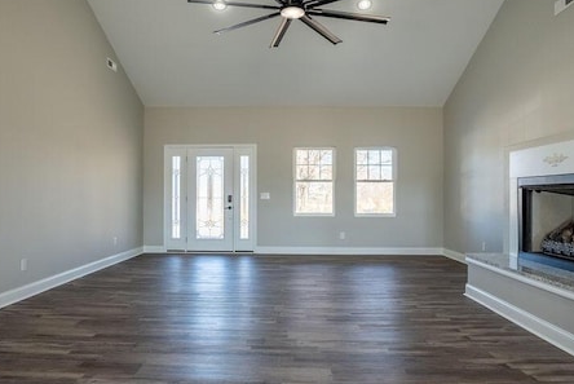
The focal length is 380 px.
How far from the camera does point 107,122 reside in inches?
231

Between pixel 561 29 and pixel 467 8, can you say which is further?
pixel 467 8

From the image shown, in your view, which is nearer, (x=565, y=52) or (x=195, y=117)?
(x=565, y=52)

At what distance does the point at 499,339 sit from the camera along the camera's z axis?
299 cm

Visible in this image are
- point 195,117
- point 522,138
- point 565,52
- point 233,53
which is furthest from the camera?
point 195,117

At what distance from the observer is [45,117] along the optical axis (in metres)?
4.27

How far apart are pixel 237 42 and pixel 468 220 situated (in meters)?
4.64

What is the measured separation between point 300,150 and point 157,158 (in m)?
2.82

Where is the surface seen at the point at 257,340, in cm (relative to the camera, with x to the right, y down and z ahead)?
(-22, 112, 287)

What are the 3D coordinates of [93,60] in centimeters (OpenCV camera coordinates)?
(-277, -188, 538)

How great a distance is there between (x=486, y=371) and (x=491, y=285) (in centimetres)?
154

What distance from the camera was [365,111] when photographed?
24.7ft

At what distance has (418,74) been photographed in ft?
21.8

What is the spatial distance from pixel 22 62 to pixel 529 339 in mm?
5267

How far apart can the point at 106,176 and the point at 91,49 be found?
1830mm

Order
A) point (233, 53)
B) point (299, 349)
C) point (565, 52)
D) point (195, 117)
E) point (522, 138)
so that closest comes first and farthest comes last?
point (299, 349)
point (565, 52)
point (522, 138)
point (233, 53)
point (195, 117)

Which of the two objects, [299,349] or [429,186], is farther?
[429,186]

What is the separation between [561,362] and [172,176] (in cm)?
649

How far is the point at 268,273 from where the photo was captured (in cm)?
548

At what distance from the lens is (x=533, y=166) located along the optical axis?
3.82 m

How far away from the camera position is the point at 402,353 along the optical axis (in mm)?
2686

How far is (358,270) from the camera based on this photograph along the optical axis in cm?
575

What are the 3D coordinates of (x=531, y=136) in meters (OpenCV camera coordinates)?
(2.83, -0.64, 4.60)
